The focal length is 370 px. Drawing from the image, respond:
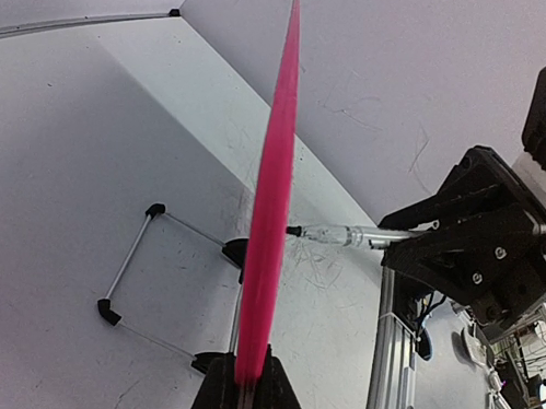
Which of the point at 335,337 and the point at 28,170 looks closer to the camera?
the point at 28,170

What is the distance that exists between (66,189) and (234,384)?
1.075 feet

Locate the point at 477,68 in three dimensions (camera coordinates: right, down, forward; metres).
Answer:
(0.433, -0.275, 0.664)

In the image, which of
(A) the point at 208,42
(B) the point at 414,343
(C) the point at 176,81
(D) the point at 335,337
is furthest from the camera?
(A) the point at 208,42

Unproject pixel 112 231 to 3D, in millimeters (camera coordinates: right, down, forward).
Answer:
(-162, 29, 352)

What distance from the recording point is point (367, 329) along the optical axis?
0.58 m

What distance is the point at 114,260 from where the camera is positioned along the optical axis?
1.098 ft

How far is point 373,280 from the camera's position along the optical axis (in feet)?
2.27

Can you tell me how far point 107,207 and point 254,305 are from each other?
13.40 inches

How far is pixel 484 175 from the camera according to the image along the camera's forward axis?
19.1 cm

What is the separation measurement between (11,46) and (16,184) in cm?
21.7

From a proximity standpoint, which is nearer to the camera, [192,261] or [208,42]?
[192,261]

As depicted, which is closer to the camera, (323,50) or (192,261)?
(192,261)

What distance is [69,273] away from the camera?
0.29m

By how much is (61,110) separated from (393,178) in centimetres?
69.4

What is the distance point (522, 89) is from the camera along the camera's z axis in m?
0.65

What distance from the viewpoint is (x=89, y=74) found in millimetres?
445

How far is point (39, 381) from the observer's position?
0.22 metres

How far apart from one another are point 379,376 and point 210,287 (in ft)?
1.03

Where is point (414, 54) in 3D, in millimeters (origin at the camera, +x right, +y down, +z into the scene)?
(298, -307, 694)

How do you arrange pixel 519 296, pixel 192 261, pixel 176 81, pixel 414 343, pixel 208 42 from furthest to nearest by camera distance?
pixel 208 42, pixel 414 343, pixel 176 81, pixel 192 261, pixel 519 296

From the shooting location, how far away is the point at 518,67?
631 millimetres

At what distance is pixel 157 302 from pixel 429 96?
668 mm
